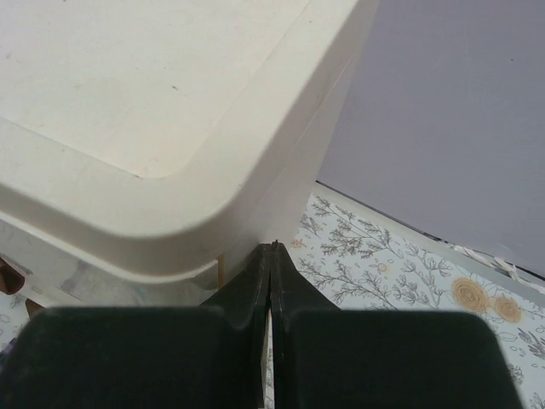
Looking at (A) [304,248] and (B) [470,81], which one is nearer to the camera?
(B) [470,81]

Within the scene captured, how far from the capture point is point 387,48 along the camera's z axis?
294 millimetres

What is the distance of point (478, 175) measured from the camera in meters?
0.34

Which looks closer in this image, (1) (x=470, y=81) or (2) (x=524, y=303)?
(1) (x=470, y=81)

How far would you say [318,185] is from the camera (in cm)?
42.0

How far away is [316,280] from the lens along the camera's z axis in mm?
342

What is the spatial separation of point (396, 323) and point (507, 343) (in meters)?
0.39

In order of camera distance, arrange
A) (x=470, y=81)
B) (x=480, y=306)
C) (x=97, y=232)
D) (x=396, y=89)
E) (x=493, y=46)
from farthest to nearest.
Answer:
(x=480, y=306) → (x=396, y=89) → (x=470, y=81) → (x=493, y=46) → (x=97, y=232)

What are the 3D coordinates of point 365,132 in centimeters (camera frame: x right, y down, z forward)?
(10.1, -8.2, 36.3)

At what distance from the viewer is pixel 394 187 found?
0.39 metres

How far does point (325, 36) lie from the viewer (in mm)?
126

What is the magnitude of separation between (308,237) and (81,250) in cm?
29.3

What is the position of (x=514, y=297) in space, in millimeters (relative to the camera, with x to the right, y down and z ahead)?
(263, 97, 359)

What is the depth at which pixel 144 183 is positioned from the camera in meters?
0.09

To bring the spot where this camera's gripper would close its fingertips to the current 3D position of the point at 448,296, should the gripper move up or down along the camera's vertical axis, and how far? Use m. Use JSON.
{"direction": "down", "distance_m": 0.074}

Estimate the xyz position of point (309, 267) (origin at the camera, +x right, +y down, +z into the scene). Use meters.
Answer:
(0.038, 0.061, 0.350)

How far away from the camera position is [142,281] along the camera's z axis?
9.0cm

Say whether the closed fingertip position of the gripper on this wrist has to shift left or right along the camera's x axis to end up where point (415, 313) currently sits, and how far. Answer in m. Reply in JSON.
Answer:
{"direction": "right", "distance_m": 0.016}

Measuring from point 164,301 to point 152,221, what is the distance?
0.099 ft

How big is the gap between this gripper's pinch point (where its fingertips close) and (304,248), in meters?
0.22

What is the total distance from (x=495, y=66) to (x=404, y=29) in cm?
7.8

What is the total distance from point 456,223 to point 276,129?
362 millimetres

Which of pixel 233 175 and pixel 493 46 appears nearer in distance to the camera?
pixel 233 175

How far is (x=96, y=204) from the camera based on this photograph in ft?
0.27

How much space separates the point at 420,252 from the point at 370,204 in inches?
3.19

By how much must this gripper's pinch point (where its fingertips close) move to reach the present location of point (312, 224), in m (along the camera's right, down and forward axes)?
(0.046, -0.001, 0.232)

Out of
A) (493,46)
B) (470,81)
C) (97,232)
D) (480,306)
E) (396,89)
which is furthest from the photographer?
(480,306)
